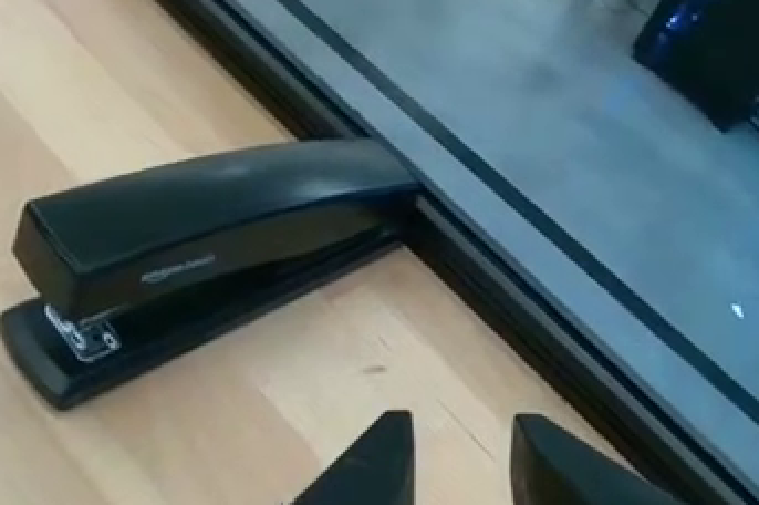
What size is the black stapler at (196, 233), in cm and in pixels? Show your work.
Actual size ≈ 14.8 cm
Opposite edges: (0, 329), (378, 145)
Apparent size = √((378 − 0)² + (329 − 145)²) = 420 px
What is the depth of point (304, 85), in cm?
32.7
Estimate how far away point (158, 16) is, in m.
0.347
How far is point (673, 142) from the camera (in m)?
2.335
